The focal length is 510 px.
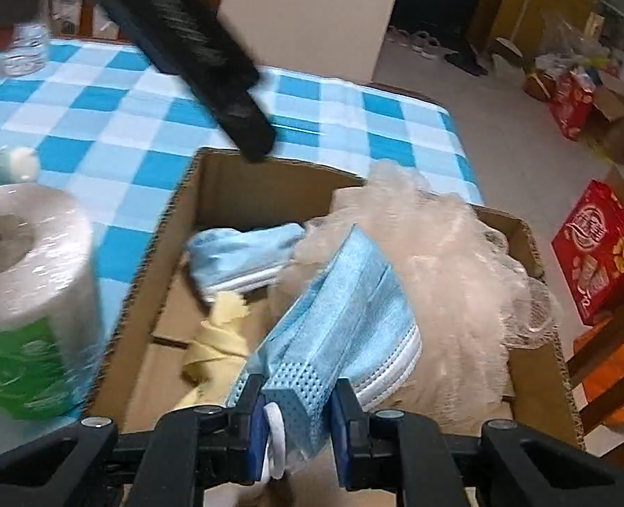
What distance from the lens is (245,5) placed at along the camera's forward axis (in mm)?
1967

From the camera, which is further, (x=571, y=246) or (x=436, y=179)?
(x=571, y=246)

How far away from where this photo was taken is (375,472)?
0.095 metres

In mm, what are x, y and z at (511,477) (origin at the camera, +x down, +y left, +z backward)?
(34, -31, -70)

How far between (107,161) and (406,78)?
259.6 centimetres

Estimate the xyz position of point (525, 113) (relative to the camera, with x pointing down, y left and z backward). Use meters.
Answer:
(-0.869, -1.317, -2.896)

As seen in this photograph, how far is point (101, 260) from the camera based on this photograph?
1.188ft

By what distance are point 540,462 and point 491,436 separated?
1.1 cm

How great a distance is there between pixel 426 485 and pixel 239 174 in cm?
31.6

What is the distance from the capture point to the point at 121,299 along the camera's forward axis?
0.340m

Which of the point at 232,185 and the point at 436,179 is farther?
the point at 436,179

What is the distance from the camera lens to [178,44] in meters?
0.131

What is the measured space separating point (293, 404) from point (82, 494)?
6.5cm

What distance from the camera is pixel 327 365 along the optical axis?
0.133 metres

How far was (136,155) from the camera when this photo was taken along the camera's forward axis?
46.2cm

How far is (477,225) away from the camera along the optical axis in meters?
0.278

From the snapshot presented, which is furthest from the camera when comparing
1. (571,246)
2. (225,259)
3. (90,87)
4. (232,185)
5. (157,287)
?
(571,246)

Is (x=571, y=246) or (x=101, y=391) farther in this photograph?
(x=571, y=246)

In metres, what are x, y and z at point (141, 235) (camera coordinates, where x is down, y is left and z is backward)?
(-0.015, 0.135, -0.390)

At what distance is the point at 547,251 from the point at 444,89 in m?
1.331

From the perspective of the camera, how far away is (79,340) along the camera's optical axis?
0.811ft

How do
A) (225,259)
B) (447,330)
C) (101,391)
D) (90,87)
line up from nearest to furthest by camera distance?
(101,391), (447,330), (225,259), (90,87)

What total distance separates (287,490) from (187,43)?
0.710 ft
